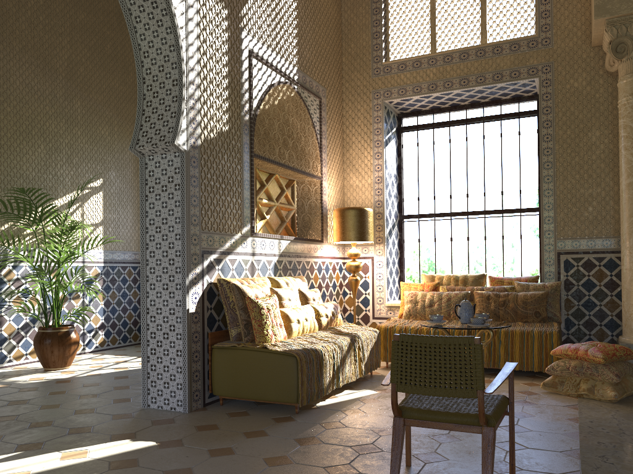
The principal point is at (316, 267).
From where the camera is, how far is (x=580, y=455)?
15.9 ft

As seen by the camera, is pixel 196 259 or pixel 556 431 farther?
pixel 196 259

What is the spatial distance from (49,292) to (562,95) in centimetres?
1008

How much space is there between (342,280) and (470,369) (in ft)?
23.6

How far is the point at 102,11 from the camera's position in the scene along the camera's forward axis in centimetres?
1198

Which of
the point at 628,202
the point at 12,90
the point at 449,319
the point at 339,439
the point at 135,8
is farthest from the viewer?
the point at 12,90

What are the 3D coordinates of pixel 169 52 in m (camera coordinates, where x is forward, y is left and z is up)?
(6.50, 1.75, 2.56)

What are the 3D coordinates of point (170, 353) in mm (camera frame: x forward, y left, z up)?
(6557, 1744, -1030)

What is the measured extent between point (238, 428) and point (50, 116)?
809cm

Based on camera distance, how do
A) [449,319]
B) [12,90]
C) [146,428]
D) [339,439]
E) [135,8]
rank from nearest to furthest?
[339,439] → [146,428] → [135,8] → [449,319] → [12,90]

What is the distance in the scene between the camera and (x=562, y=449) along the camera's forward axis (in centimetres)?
500

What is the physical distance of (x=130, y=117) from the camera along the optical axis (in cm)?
1269

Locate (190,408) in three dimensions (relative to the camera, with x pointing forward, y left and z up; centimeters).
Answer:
(652, 151, -169)

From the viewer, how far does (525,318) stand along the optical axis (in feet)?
28.9

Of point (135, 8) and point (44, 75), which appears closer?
point (135, 8)

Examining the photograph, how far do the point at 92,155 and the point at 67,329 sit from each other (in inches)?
162

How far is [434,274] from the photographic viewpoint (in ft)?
33.1

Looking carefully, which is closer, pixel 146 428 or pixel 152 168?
pixel 146 428

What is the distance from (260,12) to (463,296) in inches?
219

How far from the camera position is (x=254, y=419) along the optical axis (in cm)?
616

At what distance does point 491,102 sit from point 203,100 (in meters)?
6.30

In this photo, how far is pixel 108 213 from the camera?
12.0 m

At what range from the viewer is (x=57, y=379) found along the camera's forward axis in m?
8.68
